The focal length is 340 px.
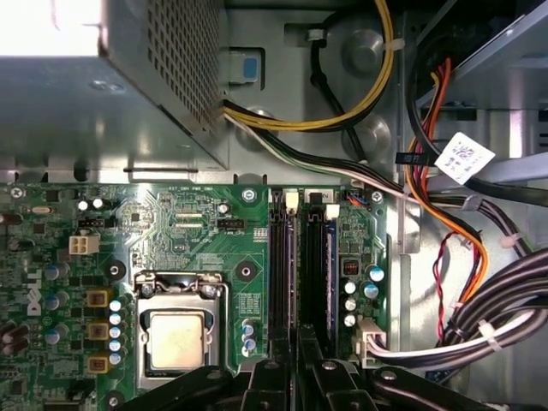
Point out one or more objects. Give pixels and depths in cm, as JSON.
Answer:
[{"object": "power supply", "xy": [111, 77], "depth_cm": 6.1}, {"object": "processor socket", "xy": [175, 334], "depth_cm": 18.6}]

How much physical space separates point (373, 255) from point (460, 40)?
11.1 cm

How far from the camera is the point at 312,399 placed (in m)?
0.100

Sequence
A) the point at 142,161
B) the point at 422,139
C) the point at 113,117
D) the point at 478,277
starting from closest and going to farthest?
the point at 113,117, the point at 422,139, the point at 142,161, the point at 478,277

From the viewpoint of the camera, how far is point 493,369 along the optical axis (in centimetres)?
20.7

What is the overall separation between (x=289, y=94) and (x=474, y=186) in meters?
0.119

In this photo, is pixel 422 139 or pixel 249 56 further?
pixel 249 56

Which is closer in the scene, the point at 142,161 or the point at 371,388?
the point at 371,388

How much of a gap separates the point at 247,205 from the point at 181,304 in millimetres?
66

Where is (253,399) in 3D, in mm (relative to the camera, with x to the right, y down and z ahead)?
(-5, 49, 87)

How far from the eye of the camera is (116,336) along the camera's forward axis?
18.4 centimetres

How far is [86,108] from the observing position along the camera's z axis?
79 mm

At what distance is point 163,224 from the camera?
193mm

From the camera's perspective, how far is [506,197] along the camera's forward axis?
0.120 metres

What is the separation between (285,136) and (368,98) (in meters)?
0.052

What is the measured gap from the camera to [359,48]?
20.3 centimetres

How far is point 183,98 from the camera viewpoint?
10.1cm

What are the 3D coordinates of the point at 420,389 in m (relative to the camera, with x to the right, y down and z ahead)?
(0.042, 0.051, 0.095)
